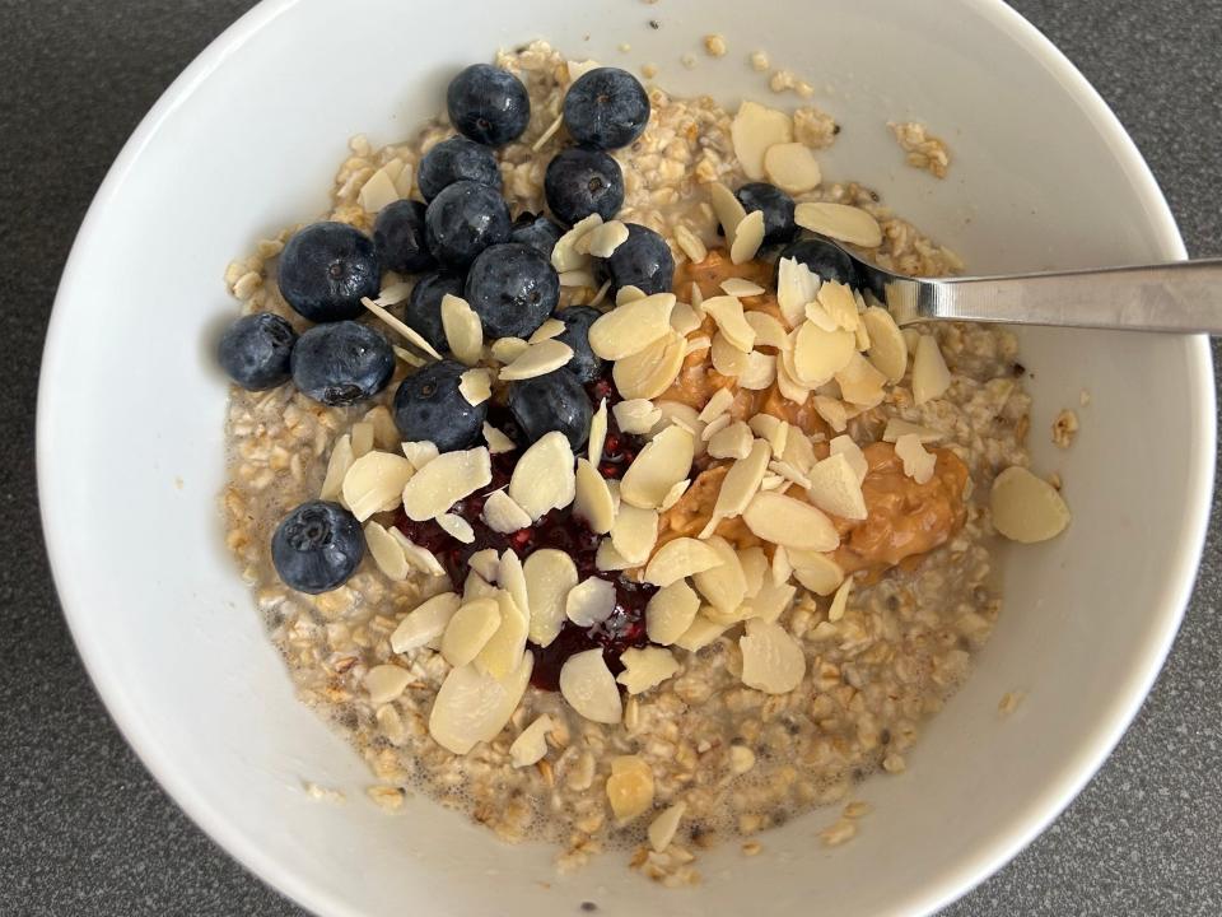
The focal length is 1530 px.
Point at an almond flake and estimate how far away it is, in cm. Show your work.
Pixel: (476, 706)
Edges: (433, 738), (533, 661)
Apparent span = sqrt((533 - 433)**2 + (738 - 661)**2) = 126 px
Actual span ~ 1.8 cm
Depth = focal length * actual span / apparent span = 1530 * 1.8 / 126 = 21.9 cm
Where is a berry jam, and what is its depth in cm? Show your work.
Pixel: (556, 539)
Edges: (490, 409), (612, 674)
Apparent span = sqrt((612 - 490)**2 + (674 - 409)**2) = 292 px
Actual span ~ 4.3 cm
Depth = focal length * actual span / apparent span = 1530 * 4.3 / 292 = 22.5 cm
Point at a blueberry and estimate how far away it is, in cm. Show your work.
Pixel: (341, 363)
Edges: (293, 366), (393, 359)
Apparent span = sqrt((393 - 293)**2 + (366 - 359)**2) = 100 px
Actual span ~ 1.5 cm
Depth = focal length * actual span / apparent span = 1530 * 1.5 / 100 = 22.9 cm
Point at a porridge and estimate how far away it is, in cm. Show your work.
Pixel: (615, 469)
Edges: (329, 220), (920, 724)
Apparent span = sqrt((920 - 329)**2 + (724 - 220)**2) = 777 px
Actual span ~ 11.4 cm
Depth = focal length * actual span / apparent span = 1530 * 11.4 / 777 = 22.4 cm
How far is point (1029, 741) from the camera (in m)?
0.207
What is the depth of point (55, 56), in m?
0.254
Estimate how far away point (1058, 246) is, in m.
0.220
